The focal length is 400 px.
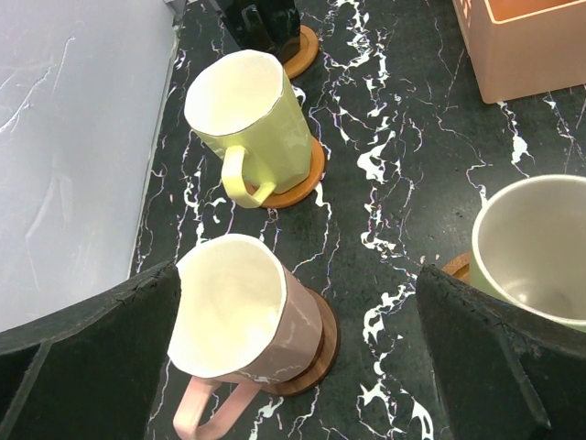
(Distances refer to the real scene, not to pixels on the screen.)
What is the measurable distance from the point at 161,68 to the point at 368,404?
532 millimetres

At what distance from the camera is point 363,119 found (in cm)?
39.9

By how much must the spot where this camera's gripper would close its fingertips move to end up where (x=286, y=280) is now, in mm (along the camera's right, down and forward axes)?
(-5, 14, 73)

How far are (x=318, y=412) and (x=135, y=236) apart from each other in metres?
0.269

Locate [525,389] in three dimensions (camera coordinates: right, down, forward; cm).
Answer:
(4.5, 3.3, 7.5)

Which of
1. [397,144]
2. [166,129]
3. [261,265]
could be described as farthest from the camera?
[166,129]

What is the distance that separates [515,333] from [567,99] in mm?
344

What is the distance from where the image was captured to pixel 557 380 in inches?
2.58

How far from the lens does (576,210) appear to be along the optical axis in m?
0.204

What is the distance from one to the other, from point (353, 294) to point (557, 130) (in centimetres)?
22.1

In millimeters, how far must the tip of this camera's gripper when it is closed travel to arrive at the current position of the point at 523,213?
145

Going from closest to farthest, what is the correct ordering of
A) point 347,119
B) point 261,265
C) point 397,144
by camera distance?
1. point 261,265
2. point 397,144
3. point 347,119

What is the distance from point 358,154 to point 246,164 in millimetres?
121

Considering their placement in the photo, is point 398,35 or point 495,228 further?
point 398,35

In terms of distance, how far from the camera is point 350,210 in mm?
360

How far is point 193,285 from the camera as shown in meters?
0.255

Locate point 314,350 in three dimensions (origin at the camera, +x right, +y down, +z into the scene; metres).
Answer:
(0.016, 0.093, 0.281)

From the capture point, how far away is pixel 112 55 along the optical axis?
19.46 inches

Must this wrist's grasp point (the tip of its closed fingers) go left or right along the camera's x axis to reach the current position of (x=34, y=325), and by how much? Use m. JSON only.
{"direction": "left", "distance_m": 0.059}

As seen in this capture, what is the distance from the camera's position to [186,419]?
21.6cm

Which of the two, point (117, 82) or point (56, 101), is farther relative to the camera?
point (117, 82)

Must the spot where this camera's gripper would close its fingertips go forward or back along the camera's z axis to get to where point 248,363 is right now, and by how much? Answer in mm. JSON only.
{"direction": "forward", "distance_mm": 56}

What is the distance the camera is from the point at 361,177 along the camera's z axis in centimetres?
37.1

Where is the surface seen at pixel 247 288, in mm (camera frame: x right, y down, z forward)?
(-31, 47, 275)

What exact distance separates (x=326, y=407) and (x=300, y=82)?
0.336 metres

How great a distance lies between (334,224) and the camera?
14.13 inches
